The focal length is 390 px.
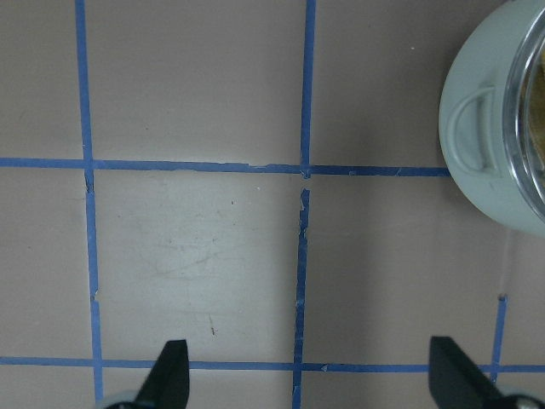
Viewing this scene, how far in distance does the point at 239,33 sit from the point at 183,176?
6.42 inches

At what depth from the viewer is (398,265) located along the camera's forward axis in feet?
1.50

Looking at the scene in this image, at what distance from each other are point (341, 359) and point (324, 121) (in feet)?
0.92

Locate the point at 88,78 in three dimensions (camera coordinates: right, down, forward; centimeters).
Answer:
(-19.8, -13.5, 41.9)

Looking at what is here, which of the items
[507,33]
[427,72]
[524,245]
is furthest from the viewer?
[524,245]

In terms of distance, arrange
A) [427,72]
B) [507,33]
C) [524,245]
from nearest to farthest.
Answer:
[507,33] < [427,72] < [524,245]

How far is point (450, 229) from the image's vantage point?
45.0 cm

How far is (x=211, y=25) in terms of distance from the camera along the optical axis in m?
0.41

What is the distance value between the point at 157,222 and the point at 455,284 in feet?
1.15

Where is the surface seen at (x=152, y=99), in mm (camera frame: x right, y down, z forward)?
(-131, -114, 423)

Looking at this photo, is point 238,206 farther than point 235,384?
No

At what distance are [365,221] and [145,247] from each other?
25.2 centimetres

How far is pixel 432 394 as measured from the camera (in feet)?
0.47

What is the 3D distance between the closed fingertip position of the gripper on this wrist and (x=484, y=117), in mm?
250

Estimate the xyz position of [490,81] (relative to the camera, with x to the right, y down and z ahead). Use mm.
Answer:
(170, -99, 312)

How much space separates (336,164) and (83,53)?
29.4 centimetres

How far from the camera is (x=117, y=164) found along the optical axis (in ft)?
1.43

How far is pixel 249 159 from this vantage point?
1.425 ft

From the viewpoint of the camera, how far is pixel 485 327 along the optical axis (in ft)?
1.54

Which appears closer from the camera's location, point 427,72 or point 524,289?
point 427,72

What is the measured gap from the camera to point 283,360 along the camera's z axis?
1.560 feet

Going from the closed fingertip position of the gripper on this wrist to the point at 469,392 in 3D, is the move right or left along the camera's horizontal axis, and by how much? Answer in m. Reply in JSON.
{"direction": "right", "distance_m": 0.044}

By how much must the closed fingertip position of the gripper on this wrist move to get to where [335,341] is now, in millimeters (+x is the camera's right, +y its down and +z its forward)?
(60, 104, 312)

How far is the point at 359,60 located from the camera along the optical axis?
1.371 ft

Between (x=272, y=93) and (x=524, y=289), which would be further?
(x=524, y=289)

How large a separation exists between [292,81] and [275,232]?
16.6 centimetres

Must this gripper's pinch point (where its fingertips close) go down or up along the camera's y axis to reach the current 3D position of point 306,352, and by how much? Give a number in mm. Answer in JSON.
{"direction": "down", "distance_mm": 118}
